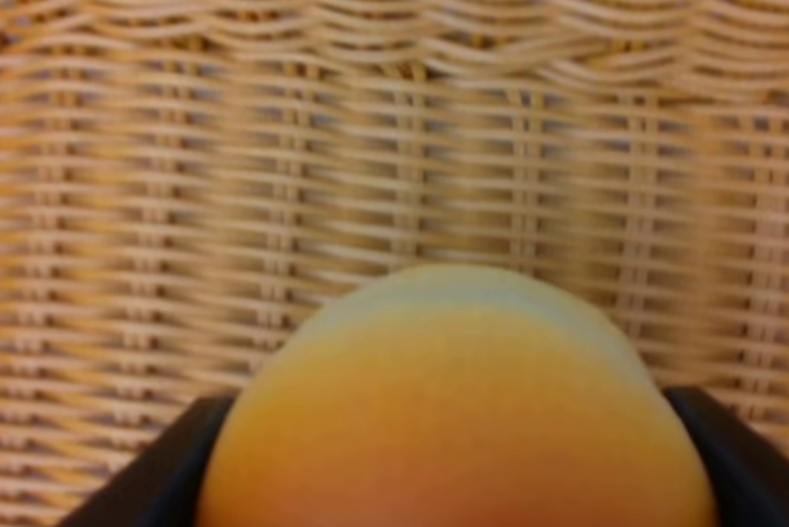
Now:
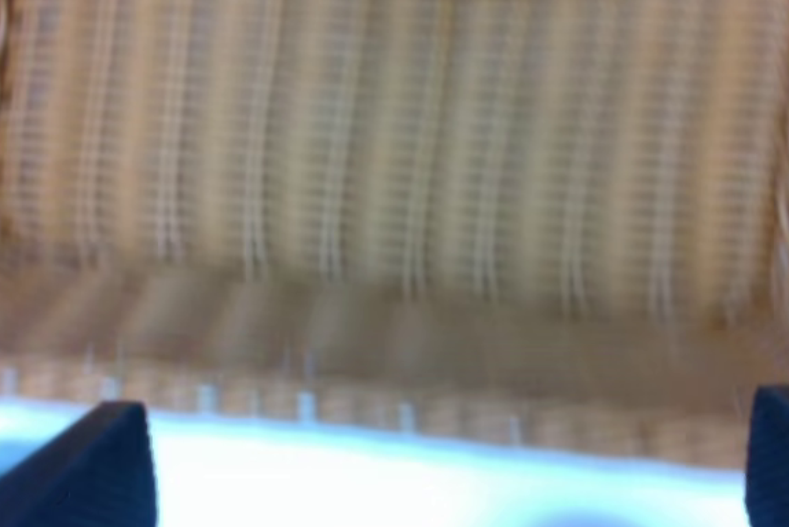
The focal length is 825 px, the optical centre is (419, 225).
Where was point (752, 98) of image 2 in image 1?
out of view
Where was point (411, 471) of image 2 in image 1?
out of view
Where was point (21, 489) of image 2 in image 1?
on the gripper
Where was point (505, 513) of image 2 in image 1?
out of view
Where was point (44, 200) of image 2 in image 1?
out of view
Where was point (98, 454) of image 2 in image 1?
on the gripper
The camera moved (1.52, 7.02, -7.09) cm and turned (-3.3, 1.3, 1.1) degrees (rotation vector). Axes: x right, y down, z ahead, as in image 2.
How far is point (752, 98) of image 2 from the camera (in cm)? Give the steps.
Same point in image 1: out of view, so can't triangulate
Estimated depth ~ 25.1 cm
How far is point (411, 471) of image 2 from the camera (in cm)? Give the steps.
Same point in image 1: out of view, so can't triangulate
Estimated depth ~ 26.2 cm
